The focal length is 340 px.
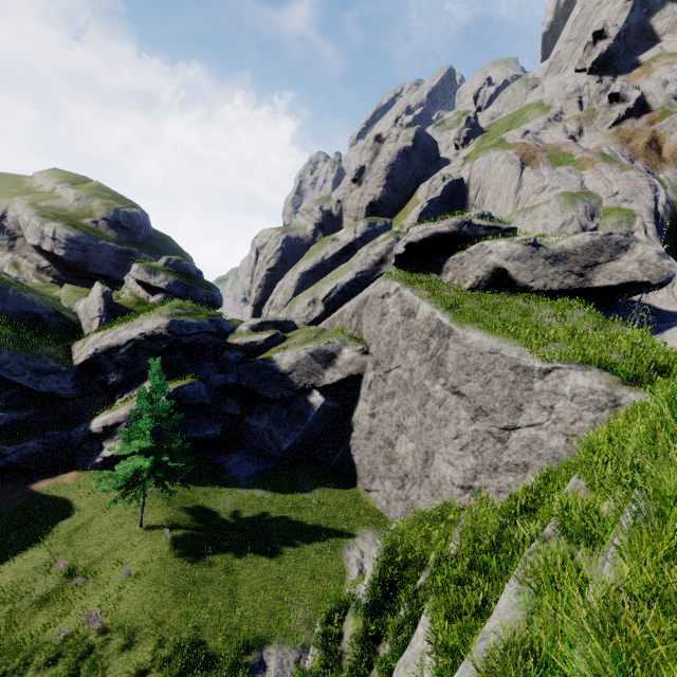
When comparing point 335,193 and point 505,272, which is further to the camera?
point 335,193

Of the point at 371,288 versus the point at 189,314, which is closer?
the point at 189,314

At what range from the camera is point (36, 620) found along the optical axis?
16.8m

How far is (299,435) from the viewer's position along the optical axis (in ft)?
101

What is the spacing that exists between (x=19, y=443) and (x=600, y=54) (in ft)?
322

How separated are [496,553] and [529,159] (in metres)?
52.0

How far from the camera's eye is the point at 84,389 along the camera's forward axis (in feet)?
90.1

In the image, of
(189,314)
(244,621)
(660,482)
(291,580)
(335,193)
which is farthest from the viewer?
(335,193)

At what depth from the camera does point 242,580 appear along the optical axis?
18.7m

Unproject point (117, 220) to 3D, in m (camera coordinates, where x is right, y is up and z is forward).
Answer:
(-33.09, 17.69, 50.78)

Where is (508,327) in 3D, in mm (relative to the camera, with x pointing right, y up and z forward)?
(9483, 620, 18906)

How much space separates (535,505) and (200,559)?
1801cm

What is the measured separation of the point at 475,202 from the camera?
1913 inches

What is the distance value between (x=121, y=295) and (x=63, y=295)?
10866 millimetres

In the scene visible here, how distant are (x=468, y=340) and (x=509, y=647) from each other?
1668 centimetres

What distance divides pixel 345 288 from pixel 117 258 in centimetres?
3358

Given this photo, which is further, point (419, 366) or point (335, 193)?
point (335, 193)

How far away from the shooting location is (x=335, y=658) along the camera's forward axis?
1346 cm

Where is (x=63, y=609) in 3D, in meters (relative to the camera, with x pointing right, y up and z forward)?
(-13.52, -13.36, 16.67)

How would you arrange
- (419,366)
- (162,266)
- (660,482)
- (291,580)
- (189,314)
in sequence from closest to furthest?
1. (660,482)
2. (291,580)
3. (419,366)
4. (189,314)
5. (162,266)

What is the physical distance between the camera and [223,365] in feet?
94.6

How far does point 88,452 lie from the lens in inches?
1064

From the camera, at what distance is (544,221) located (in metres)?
35.2
